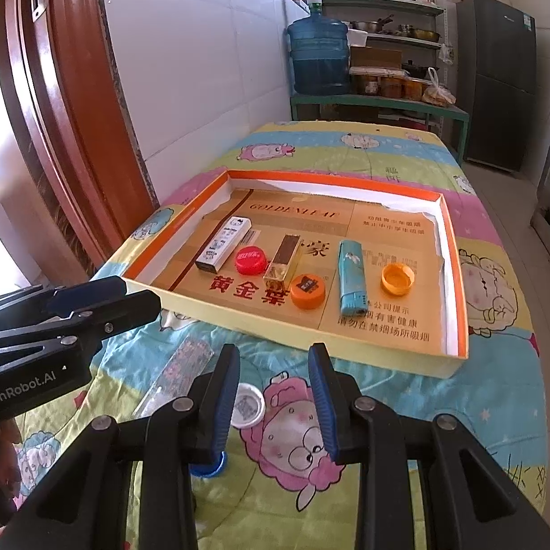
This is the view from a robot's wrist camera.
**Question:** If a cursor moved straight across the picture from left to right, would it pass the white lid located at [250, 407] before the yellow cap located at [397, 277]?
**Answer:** yes

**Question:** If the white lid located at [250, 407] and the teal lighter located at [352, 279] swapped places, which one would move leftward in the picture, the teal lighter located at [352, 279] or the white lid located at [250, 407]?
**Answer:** the teal lighter

